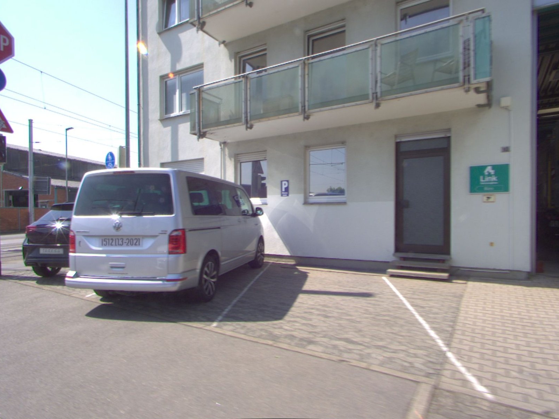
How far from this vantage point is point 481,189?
258 inches

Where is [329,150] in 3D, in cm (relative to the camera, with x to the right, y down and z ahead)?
(124, -142, 859)

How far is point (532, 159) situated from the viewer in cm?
623

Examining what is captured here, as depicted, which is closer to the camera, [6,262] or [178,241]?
[178,241]

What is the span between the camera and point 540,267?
6.70 m

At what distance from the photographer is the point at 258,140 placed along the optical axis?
9.33 m

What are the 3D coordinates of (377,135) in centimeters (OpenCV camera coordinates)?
(216, -157, 761)

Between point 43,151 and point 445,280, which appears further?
point 43,151

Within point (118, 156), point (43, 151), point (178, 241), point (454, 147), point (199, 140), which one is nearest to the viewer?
point (178, 241)

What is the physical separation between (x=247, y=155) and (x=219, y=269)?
15.3 ft

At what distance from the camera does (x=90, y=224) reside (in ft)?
15.1

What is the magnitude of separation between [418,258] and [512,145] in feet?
8.72

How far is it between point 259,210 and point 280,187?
1592 mm

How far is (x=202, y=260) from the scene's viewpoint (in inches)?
193

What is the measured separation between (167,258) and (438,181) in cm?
562

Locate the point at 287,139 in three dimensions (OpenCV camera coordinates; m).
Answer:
(0.19, -1.74, 8.84)

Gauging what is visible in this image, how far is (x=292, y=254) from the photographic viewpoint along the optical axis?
8709mm

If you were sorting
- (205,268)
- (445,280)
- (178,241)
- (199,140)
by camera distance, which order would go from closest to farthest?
1. (178,241)
2. (205,268)
3. (445,280)
4. (199,140)

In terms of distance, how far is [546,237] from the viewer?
510 inches

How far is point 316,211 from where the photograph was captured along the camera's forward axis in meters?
8.40

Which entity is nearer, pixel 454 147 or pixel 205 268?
pixel 205 268

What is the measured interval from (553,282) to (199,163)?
29.3 feet

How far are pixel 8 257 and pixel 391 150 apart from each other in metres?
12.3
